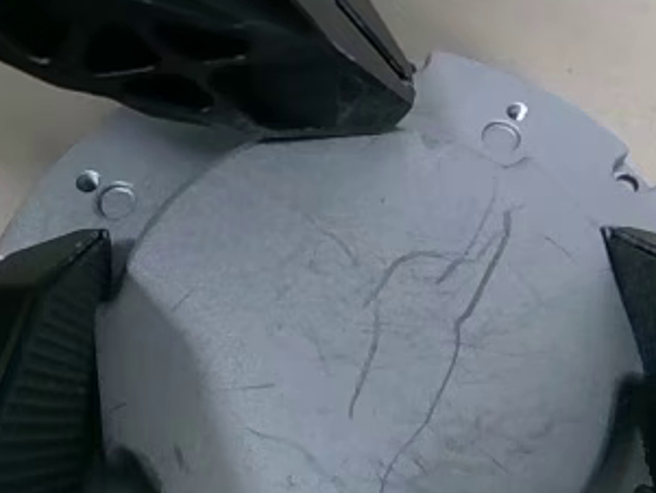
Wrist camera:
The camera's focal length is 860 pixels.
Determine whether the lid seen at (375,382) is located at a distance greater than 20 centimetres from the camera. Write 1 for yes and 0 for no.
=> 0
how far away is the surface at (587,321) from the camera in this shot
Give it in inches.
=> 3.8 inches
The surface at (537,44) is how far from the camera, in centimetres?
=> 15.9 centimetres
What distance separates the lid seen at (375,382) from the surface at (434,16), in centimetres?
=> 9.0 centimetres
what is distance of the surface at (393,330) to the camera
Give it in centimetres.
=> 9.6 centimetres
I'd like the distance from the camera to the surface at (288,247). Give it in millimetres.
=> 99 millimetres
